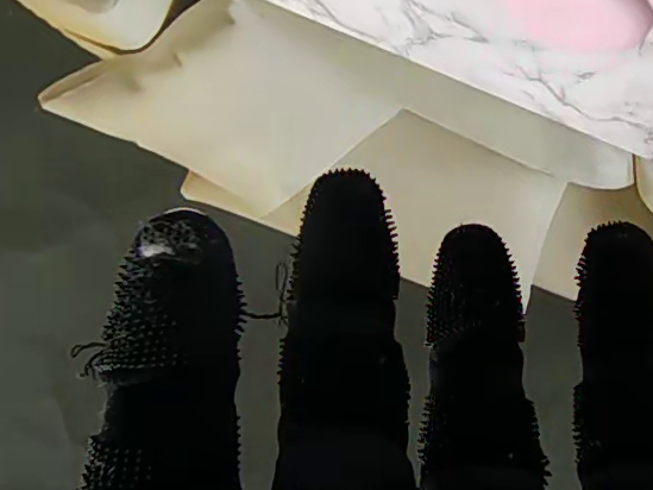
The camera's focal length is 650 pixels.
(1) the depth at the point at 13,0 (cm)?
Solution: 55 centimeters
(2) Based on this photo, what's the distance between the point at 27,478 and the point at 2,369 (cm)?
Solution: 9 centimeters
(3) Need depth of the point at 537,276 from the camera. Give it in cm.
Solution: 61 centimeters
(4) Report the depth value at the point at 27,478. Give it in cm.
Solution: 58 centimeters
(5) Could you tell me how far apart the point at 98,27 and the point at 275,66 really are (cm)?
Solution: 13 centimeters
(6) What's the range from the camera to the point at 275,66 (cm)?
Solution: 57 centimeters
